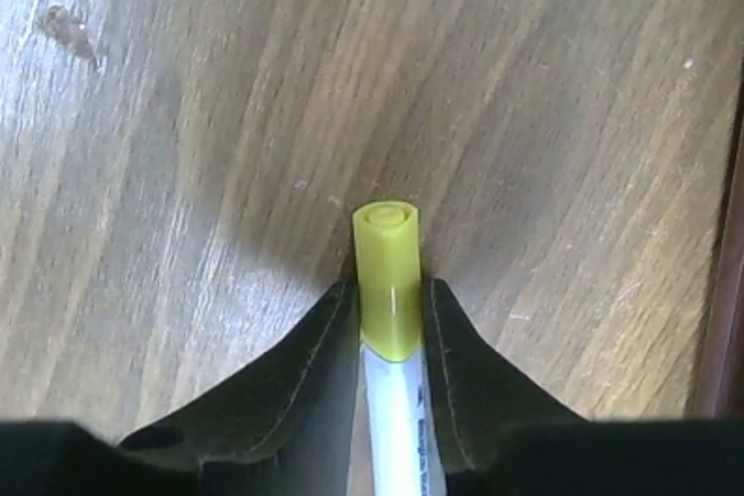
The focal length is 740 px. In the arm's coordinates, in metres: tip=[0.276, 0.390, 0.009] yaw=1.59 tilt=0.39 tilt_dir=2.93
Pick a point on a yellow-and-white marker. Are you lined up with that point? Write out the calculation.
Yellow-and-white marker: at (383, 227)
Spot straight below the gripper: (385, 295)
Offset right in the image ~ -0.001 m
Offset up in the image ~ 0.019 m
Image right, in the arm's axes = (cos(yaw), sin(yaw)) = (cos(1.59), sin(1.59)) = (-0.019, 1.000)
Image up, in the arm's axes = (-sin(yaw), cos(yaw)) = (-1.000, -0.019)
Move = offset right * image right + offset up * image up = -0.001 * (-0.019, 1.000) + 0.019 * (-1.000, -0.019) = (-0.019, -0.001) m
Goal = tip + move = (0.276, 0.390) + (-0.019, -0.001) = (0.257, 0.389) m
Length of the move = sqrt((-0.019)**2 + (-0.001)**2) = 0.019 m
Lined up (within 0.02 m)? 0.019 < 0.02, so yes
